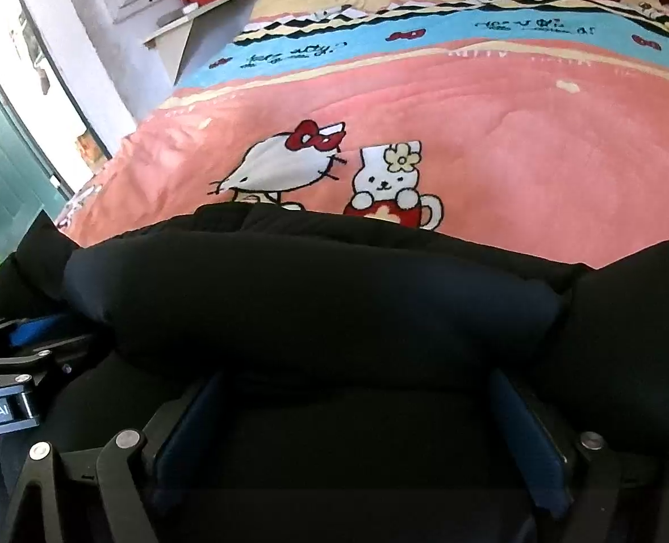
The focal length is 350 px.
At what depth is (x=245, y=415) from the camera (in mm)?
106

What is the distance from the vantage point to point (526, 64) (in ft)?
1.30

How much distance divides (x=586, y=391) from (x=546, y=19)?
823mm

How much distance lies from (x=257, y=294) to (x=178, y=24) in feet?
3.85

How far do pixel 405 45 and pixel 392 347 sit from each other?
62.9 centimetres

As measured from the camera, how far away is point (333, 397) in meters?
0.11

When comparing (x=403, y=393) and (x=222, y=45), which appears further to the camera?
(x=222, y=45)

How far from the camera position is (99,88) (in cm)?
85.1

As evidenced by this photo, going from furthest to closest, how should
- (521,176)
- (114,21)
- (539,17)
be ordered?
1. (114,21)
2. (539,17)
3. (521,176)

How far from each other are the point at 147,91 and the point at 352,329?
49.63 inches

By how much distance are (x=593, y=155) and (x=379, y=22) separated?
63.8cm

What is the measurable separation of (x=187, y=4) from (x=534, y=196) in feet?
4.53

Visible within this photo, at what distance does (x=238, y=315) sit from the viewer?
108mm

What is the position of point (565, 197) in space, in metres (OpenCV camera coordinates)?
(0.192, -0.063, 0.242)

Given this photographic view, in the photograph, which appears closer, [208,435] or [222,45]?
[208,435]

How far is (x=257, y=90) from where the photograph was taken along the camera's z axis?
1.814ft

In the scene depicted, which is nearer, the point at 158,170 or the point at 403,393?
the point at 403,393

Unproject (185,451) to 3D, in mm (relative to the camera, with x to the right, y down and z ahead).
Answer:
(-40, 47, 78)

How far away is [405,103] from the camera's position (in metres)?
0.39

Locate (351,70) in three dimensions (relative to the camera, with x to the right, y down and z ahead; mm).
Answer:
(23, -331, 506)

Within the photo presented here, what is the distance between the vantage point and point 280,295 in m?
0.11

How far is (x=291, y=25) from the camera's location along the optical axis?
80.7cm

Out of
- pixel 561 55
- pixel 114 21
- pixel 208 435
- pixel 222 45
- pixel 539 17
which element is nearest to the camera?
pixel 208 435
